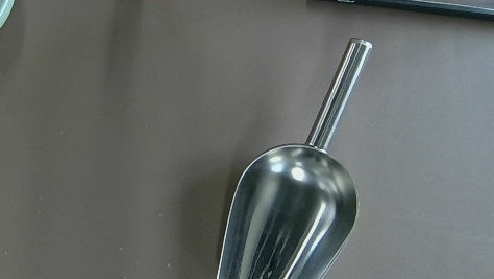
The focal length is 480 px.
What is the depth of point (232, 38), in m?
0.441
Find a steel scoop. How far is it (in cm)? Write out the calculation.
Position in the image: (289, 236)
Edge pixels: (254, 159), (355, 189)
Size in the image = √((355 − 254)² + (189 − 159)²) = 105 px
Actual size ≈ 8.3 cm
Distance = focal length × actual size ÷ size in the image = 480 × 8.3 ÷ 105 = 37.9 cm
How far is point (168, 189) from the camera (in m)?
0.423
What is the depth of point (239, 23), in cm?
44.3
